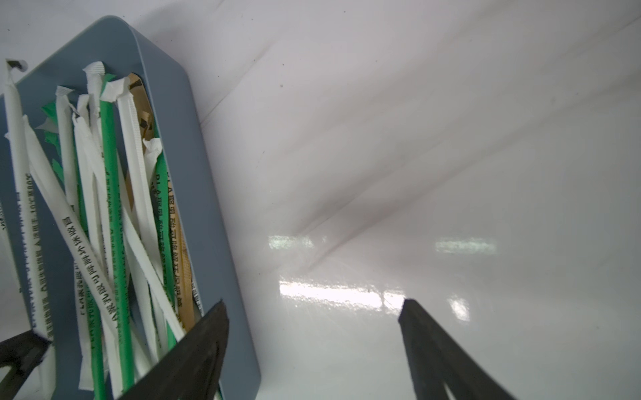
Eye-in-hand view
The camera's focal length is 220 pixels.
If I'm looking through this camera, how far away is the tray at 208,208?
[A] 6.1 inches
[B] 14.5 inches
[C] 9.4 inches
[A] 6.1 inches
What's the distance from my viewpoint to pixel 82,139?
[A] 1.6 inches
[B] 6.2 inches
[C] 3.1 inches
[B] 6.2 inches
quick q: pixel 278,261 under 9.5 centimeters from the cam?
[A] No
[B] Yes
[A] No
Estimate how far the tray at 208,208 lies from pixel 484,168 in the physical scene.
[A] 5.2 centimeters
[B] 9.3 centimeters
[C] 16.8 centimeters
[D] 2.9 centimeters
[C] 16.8 centimeters
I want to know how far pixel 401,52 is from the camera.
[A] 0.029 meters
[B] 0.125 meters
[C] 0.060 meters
[B] 0.125 meters
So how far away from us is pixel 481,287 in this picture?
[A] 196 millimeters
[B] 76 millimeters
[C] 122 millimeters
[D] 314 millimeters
[C] 122 millimeters
